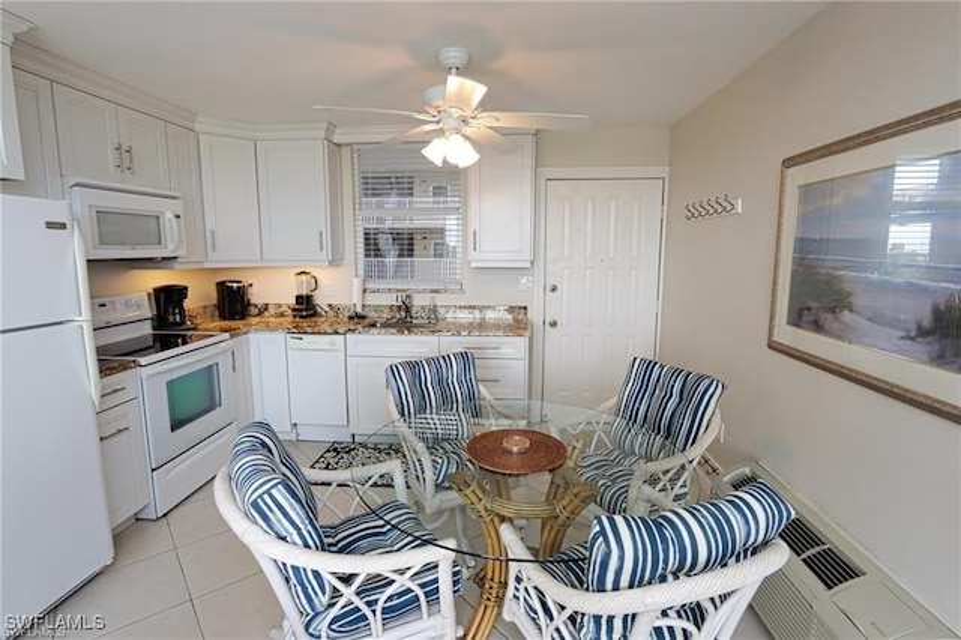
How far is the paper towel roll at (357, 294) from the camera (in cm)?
376.6
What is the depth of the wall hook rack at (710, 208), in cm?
286.9
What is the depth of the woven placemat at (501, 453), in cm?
176.5
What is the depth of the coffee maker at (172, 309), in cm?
318.2
